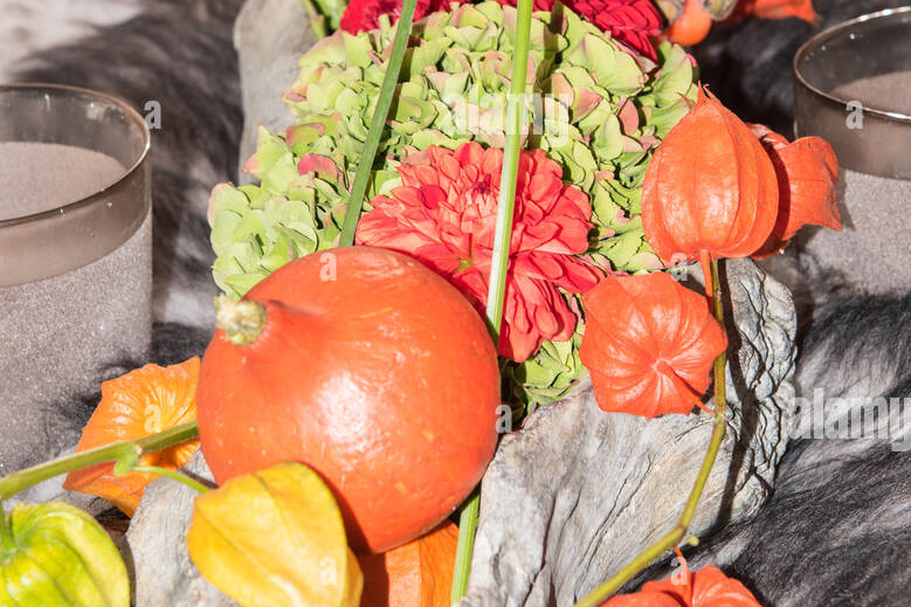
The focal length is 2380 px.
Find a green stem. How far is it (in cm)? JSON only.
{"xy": [516, 82], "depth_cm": 92.9}
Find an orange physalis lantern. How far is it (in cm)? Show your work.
Position in the image: (710, 187)
Edges: (698, 259), (720, 103)
Span in the image = √((720 − 698)² + (259 − 103)²) = 158 px
Actual span ≈ 6.3 cm
Distance from the camera = focal length × actual span ÷ span in the image = 2380 × 6.3 ÷ 158 = 94.9 cm
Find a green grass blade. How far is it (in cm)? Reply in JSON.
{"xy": [407, 12], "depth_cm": 95.5}
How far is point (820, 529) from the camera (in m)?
1.020
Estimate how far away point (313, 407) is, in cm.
86.4
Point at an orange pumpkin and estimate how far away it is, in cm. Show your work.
Position in the image: (353, 387)
Edges: (221, 324), (490, 450)
Span in the image = √((490 − 221)² + (450 − 324)²) = 297 px
Actual span ≈ 10.9 cm
Distance from the camera = focal length × actual span ÷ span in the image = 2380 × 10.9 ÷ 297 = 87.3 cm
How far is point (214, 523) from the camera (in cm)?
85.1
